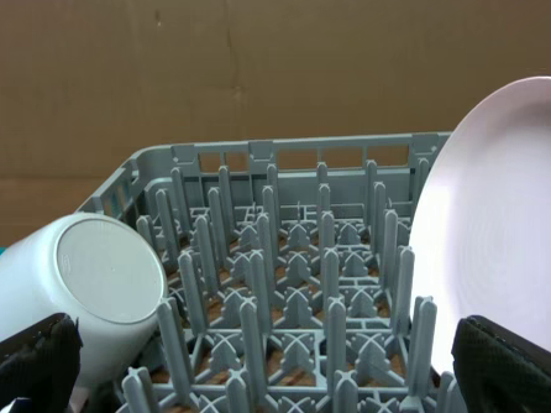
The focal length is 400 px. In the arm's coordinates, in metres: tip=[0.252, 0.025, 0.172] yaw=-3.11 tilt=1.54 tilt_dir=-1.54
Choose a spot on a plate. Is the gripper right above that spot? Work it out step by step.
Plate: pixel (529, 235)
Spot straight below the gripper: below the image
Error right in the image ≈ 0.152 m
Error up in the image ≈ 0.132 m
Image right, in the arm's axes = (cos(yaw), sin(yaw)) = (cos(-3.11), sin(-3.11)) = (-1.000, -0.032)
Image up, in the arm's axes = (-sin(yaw), cos(yaw)) = (0.032, -1.000)
Move = error right · image right + error up · image up = 0.152 · (-1.000, -0.032) + 0.132 · (0.032, -1.000) = (-0.148, -0.137) m
Target = tip + move = (0.252, 0.025) + (-0.148, -0.137) = (0.104, -0.112) m
Length of the move = √((-0.148)² + (-0.137)²) = 0.202 m
Lined up (within 0.02 m)? 0.202 ≥ 0.02, so no
